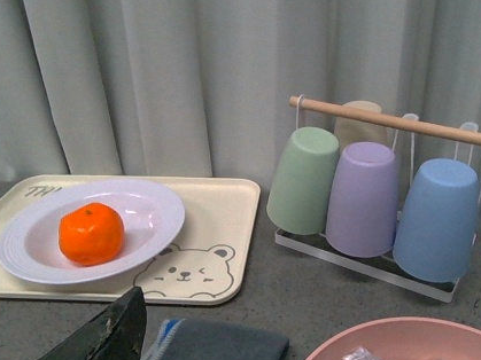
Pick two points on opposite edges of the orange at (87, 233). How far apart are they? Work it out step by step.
Actual span ≈ 7.1 cm
Opposite edges: (59, 233), (123, 233)
Span in pixels = 123 − 59 = 64 px
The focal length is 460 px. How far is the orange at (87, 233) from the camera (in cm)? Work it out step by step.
Distance from the camera = focal length × actual span / span in pixels = 460 × 7.1 / 64 = 51.0 cm
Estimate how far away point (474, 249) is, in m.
0.59
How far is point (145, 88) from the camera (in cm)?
62.7
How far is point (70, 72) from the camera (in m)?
0.62
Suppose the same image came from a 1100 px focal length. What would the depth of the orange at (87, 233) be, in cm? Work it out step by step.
Distance from the camera = focal length × actual span / span in pixels = 1100 × 7.1 / 64 = 122.0 cm
